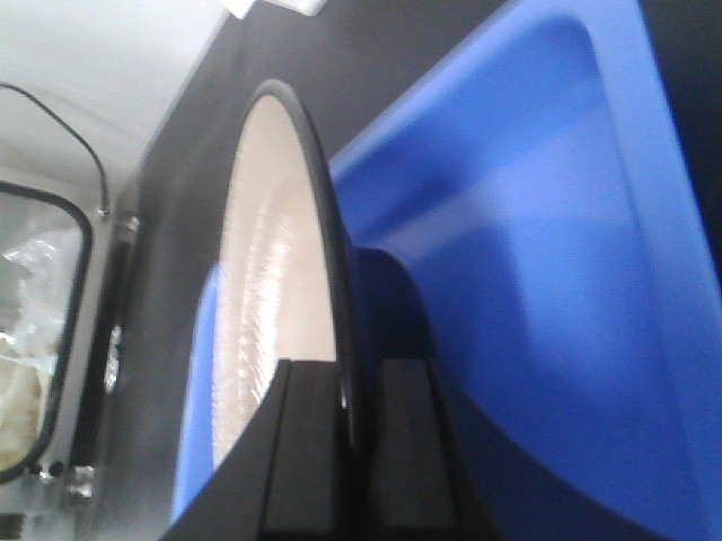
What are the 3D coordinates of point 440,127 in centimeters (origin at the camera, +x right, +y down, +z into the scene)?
(3.0, -4.7, 21.2)

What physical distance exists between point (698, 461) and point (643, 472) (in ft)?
0.153

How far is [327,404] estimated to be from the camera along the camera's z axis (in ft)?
0.333

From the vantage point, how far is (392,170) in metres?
0.241

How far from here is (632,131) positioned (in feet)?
0.405

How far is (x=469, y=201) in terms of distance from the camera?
22.9 centimetres

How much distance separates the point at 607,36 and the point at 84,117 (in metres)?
0.956

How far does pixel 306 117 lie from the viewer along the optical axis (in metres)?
0.161

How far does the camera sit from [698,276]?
0.362ft

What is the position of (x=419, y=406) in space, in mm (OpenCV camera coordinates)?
(11, 29, 104)

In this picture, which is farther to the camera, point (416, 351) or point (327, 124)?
point (327, 124)

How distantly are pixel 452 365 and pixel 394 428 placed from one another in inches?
5.15

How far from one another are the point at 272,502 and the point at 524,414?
0.128 metres

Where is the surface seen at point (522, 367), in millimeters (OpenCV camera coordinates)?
(55, 40, 190)

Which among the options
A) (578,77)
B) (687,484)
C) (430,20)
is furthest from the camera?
(430,20)

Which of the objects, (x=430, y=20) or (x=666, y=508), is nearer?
(x=666, y=508)

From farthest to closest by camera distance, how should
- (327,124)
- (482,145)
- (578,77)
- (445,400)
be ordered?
(327,124)
(482,145)
(578,77)
(445,400)

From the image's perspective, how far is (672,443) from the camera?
14.0 centimetres

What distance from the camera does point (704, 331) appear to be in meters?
0.107

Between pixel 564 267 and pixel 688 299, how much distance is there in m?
0.073

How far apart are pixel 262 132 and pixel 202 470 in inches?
8.50

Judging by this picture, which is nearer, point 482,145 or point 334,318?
point 334,318

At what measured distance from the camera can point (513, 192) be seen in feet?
0.684
